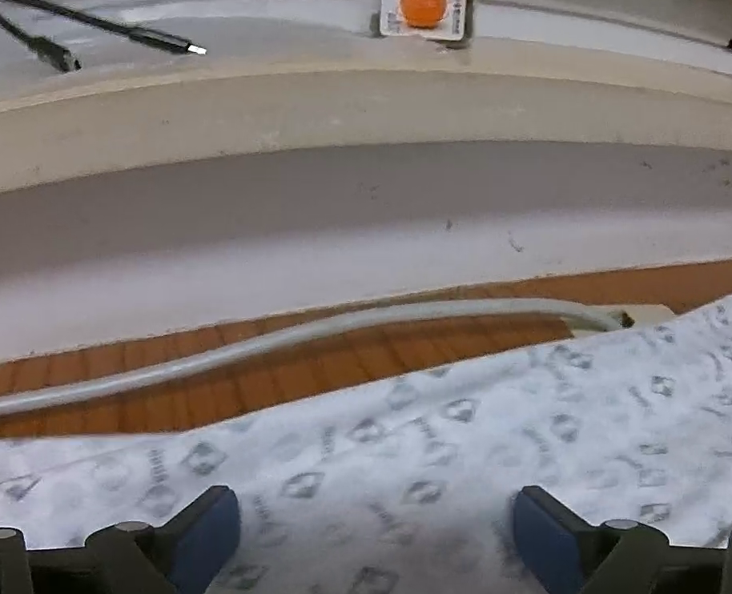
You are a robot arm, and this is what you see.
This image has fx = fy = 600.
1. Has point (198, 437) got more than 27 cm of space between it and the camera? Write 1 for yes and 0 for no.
0
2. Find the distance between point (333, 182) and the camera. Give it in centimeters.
About 24.4 cm
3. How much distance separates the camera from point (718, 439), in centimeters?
About 18.3 cm
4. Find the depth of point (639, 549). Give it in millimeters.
About 86 mm
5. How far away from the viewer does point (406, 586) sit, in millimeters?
About 135 mm
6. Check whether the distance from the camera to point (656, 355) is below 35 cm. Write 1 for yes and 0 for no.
1
